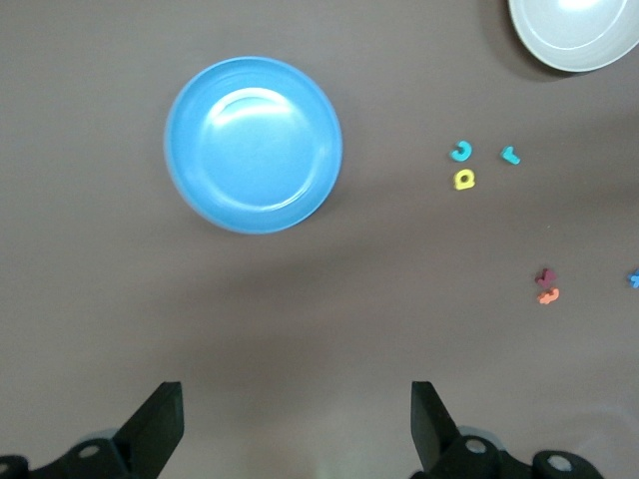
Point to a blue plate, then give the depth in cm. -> (x=253, y=145), 46 centimeters
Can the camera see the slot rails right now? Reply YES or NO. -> NO
